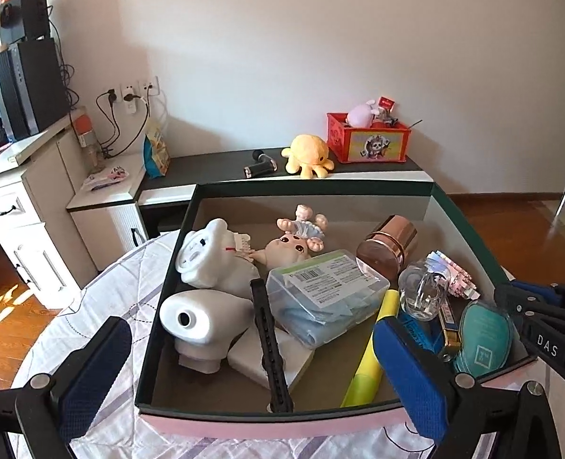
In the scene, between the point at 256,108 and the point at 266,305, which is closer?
the point at 266,305

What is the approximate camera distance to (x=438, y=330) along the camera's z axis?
0.635 ft

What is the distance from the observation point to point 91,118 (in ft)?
3.37

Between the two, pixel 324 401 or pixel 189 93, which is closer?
pixel 324 401

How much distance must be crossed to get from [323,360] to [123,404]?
155 mm

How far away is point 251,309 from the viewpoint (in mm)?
206

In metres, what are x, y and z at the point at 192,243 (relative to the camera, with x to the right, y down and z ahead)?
(-0.071, 0.011, 0.221)

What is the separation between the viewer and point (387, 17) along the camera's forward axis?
1018 mm

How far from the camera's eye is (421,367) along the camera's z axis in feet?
0.25

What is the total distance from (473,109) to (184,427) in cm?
189.7

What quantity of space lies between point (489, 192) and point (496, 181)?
108 millimetres

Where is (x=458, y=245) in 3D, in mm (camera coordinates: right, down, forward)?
(190, 16, 273)

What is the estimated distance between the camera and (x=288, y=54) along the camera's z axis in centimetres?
108.0

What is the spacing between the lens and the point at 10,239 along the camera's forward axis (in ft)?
2.40

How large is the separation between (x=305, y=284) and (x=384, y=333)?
0.10 meters

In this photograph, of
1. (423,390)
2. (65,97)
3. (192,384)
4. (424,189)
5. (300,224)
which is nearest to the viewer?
(423,390)

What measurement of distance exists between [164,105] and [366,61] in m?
0.93

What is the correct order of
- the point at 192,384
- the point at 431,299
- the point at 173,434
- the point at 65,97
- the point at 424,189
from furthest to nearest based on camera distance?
the point at 65,97 > the point at 424,189 > the point at 431,299 > the point at 192,384 > the point at 173,434

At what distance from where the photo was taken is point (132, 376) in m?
0.18

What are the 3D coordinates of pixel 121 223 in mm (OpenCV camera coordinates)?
(-598, -23, 973)

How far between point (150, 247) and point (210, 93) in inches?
40.28

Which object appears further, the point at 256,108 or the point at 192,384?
the point at 256,108

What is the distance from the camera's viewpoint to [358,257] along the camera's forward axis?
0.27 meters
